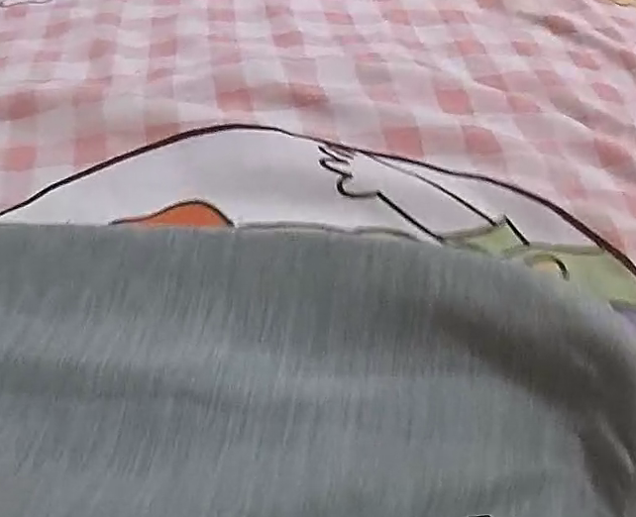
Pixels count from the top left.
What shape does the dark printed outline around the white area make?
It makes a wide, curved arch.
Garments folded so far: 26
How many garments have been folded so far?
26 garments
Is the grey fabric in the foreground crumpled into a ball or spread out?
Spread out
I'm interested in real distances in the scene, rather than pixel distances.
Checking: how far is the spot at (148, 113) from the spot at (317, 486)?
0.195 metres
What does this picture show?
A piece of grey fabric lies over a pink and white checked cloth that has a cartoon-style drawing printed on it.
